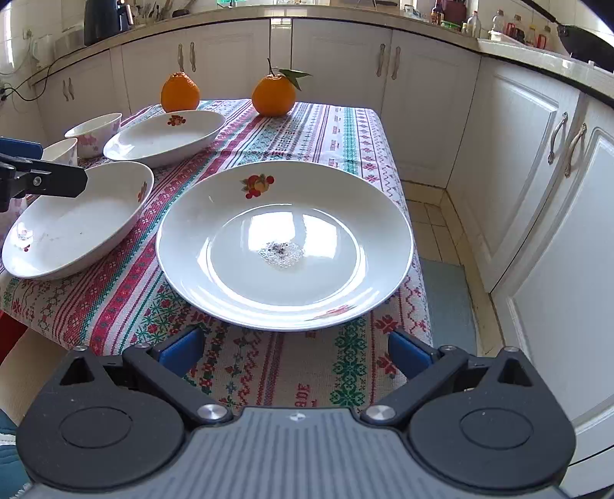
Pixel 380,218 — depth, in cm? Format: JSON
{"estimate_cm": 22.1}
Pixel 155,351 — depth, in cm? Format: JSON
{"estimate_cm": 9.2}
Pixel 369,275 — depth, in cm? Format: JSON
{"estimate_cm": 19.0}
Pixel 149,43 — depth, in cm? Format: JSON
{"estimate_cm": 86.7}
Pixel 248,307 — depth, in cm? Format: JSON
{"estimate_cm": 17.2}
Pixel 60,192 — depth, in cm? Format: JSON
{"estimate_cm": 11.7}
